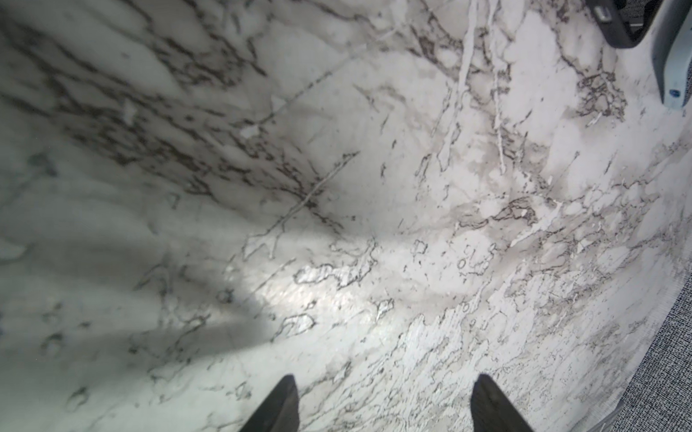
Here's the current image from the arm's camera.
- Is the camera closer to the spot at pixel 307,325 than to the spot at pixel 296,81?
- No.
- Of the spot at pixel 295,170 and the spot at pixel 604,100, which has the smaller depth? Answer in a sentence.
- From the camera's viewpoint, the closer of the spot at pixel 295,170 and the spot at pixel 604,100 is the spot at pixel 295,170.
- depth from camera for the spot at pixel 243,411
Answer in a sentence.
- The camera is separated from the spot at pixel 243,411 by 80 mm.
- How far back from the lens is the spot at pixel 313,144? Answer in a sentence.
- The photo places the spot at pixel 313,144 at a depth of 92 mm.
